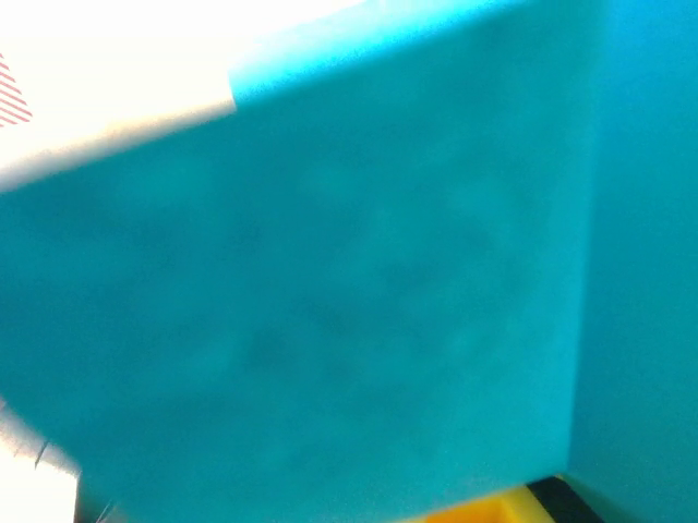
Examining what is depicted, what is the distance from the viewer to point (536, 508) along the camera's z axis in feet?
0.177

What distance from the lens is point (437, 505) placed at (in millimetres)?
56

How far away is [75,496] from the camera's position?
99 millimetres

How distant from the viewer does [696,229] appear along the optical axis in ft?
0.115

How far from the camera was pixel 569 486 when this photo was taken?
0.057 metres

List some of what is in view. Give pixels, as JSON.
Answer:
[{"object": "blurred sheet", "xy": [327, 305]}]
